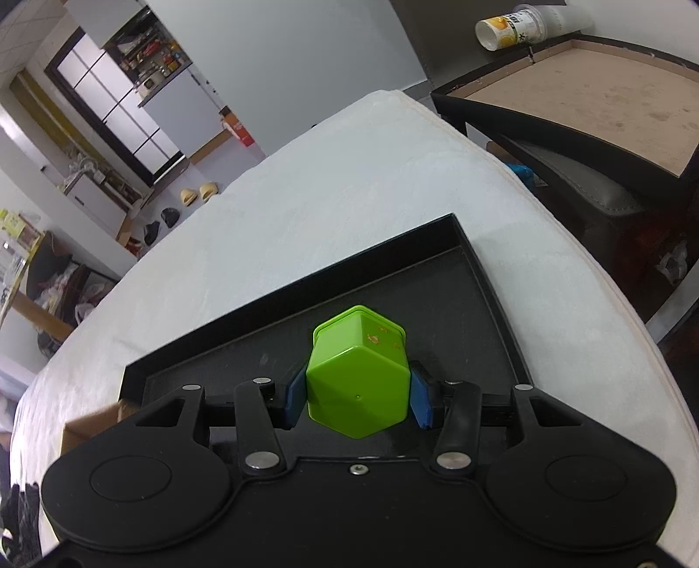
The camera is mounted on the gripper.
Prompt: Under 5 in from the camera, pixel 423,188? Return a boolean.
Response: false

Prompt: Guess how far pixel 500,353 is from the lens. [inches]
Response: approximately 6.9 in

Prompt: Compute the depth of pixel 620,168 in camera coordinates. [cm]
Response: approximately 18.5 cm

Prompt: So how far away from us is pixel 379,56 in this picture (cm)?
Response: approximately 108.1 cm

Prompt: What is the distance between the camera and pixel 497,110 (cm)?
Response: approximately 27.4 cm

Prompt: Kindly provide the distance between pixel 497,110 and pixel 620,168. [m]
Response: approximately 0.141 m

